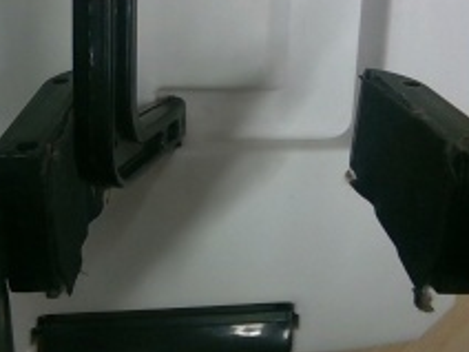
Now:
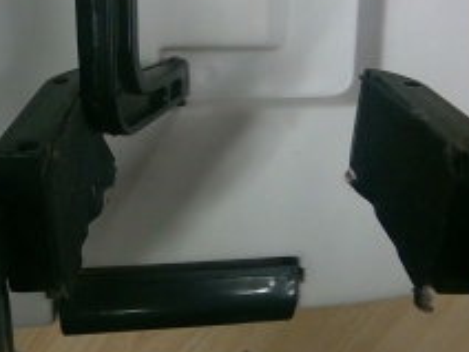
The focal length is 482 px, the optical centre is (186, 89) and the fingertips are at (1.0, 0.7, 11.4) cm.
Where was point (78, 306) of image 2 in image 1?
[55, 344]
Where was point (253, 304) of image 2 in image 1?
[244, 347]
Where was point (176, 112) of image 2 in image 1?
[173, 153]
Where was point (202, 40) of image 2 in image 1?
[199, 80]
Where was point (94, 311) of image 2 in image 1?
out of view
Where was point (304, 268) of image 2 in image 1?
[298, 314]
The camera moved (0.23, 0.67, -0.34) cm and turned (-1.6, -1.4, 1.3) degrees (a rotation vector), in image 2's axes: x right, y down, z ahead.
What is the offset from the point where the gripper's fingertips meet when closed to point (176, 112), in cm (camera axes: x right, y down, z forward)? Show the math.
Same point in image 1: (173, 153)
Lens distortion: small
With the camera's turn undone = (173, 153) rotated by (1.6, 1.4, -1.3) degrees = (186, 139)
Shift in y = 139 - 112 = 27 px
Pixels from centre = 139 - 89 = 50 px
Depth = (focal length × move down - pixels from centre × move ahead) / shift = (482 × 0.67 - 50 × (-0.34)) / 27 = (322.94 - (-17)) / 27 = 339.94 / 27 = 12.6 cm
Right of the camera = (x - centre x) × depth / focal length = (176 - 186) × 12.6 / 482 = -0.3 cm
Down from the camera = (y - centre y) × depth / focal length = (112 - 89) × 12.6 / 482 = 0.6 cm
From the fingertips = (right, down, depth) - fingertips = (-0.3, 0.6, 12.6) - (1.0, 0.7, 11.4) = (-1.3, -0.1, 1.2) cm
Would closing now pinch that exact spot? maybe
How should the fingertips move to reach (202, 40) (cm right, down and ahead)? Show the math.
Same point in image 1: (199, 80)
Lens distortion: small
With the camera's turn undone = (199, 80) rotated by (1.6, 1.4, -1.3) degrees = (210, 66)
Shift in y = 66 - 40 = 26 px
Pixels from centre = 66 - 89 = -23 px
Depth = (focal length × move down - pixels from centre × move ahead) / shift = (482 × 0.67 - (-23) × (-0.34)) / 26 = (322.94 - 7.82) / 26 = 315.12 / 26 = 12.1 cm
Right of the camera = (x - centre x) × depth / focal length = (202 - 186) × 12.1 / 482 = 0.4 cm
Down from the camera = (y - centre y) × depth / focal length = (40 - 89) × 12.1 / 482 = -1.2 cm
From the fingertips = (right, down, depth) - fingertips = (0.4, -1.2, 12.1) - (1.0, 0.7, 11.4) = (-0.6, -1.9, 0.7) cm
Would closing now pinch that exact spot? maybe
